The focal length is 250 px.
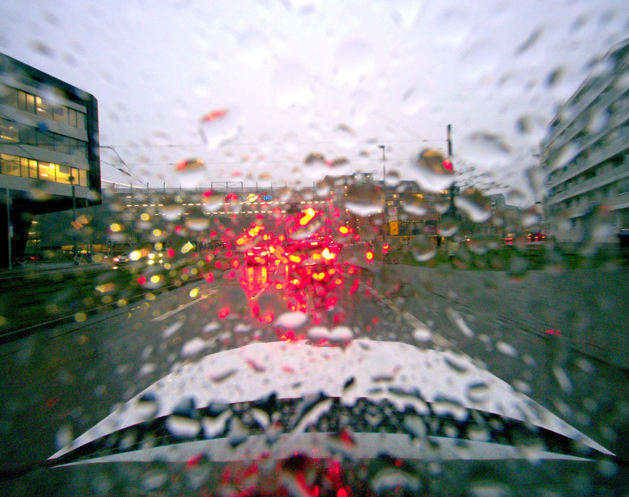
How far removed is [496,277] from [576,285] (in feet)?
7.27

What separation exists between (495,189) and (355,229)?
8.29 meters

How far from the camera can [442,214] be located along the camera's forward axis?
13.7 m

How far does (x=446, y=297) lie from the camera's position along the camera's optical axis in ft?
22.4

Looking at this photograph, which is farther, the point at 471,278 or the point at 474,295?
the point at 471,278

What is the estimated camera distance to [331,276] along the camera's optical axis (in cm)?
1083

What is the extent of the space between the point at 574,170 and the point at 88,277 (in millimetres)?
55514

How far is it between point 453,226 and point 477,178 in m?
4.18

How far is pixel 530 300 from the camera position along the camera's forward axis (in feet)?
18.7

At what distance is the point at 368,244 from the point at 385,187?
3.88 m

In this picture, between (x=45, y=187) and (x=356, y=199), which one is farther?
(x=45, y=187)

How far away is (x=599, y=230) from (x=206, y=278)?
153 feet

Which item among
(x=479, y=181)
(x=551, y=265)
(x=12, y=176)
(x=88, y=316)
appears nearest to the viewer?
(x=88, y=316)

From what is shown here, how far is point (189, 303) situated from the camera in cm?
716

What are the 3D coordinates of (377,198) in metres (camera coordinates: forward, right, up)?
(16.85, 4.33, 3.35)

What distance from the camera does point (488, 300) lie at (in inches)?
243

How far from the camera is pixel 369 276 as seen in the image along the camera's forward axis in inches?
669

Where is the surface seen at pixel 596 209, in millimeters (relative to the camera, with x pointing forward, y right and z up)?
(30817, 35935, 4866)

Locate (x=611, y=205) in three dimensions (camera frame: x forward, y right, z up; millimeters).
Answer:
(27871, 34293, 4967)

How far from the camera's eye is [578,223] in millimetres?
36917

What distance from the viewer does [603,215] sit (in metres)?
30.5

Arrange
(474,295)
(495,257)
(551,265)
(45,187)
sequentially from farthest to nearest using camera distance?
(45,187) > (495,257) > (551,265) > (474,295)

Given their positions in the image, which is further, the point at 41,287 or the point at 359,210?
the point at 359,210
